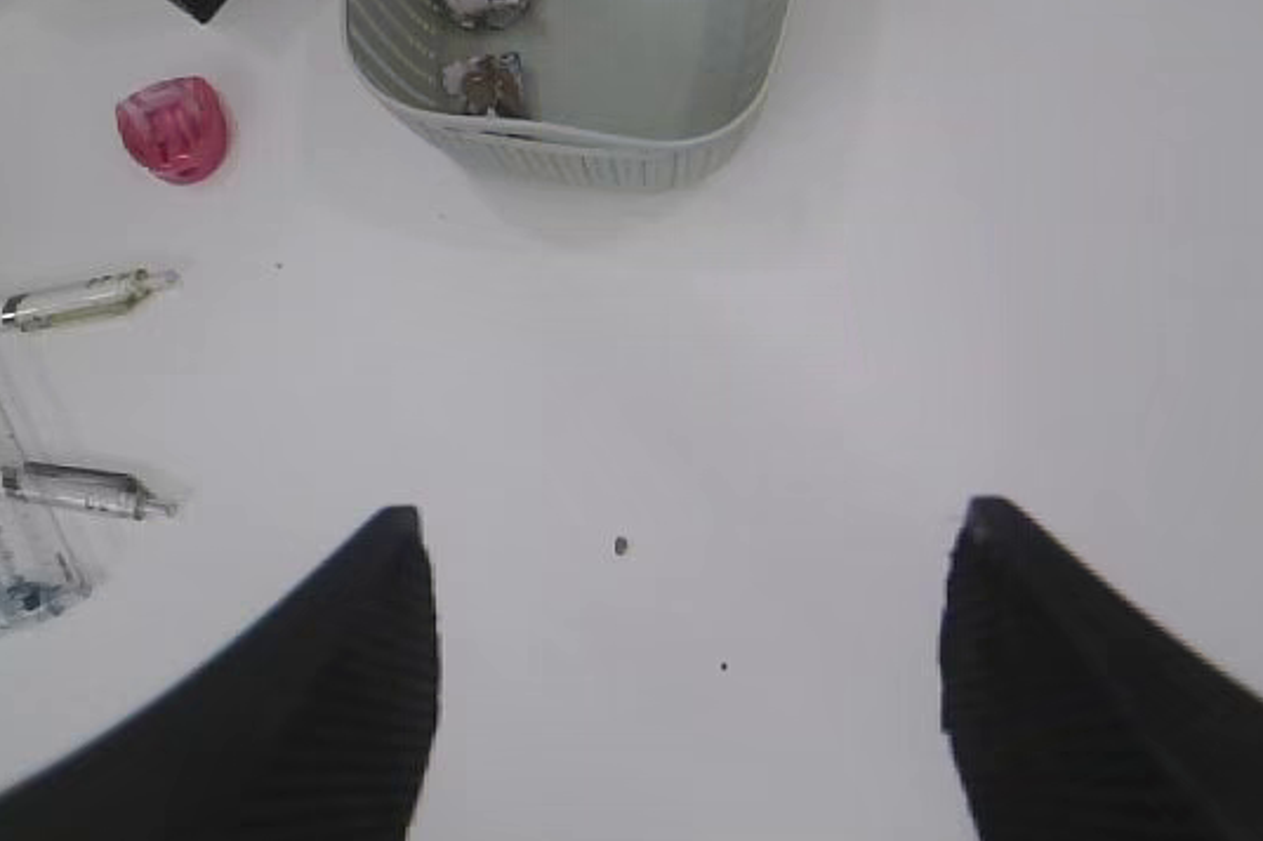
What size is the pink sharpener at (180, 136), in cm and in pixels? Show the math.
Physical size ≈ 4.2 cm
Endpoints: (154, 84), (201, 179)
Size in pixels = sqrt((201 - 154)^2 + (179 - 84)^2) = 106 px
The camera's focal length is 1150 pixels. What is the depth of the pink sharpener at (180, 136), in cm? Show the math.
Distance = focal length * physical size / size in pixels = 1150 * 4.2 / 106 = 45.6 cm
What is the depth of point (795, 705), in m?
0.430
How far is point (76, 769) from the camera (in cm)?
7.3
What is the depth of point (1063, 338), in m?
0.460
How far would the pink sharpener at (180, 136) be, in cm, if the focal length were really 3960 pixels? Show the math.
Distance = focal length * physical size / size in pixels = 3960 * 4.2 / 106 = 156.9 cm
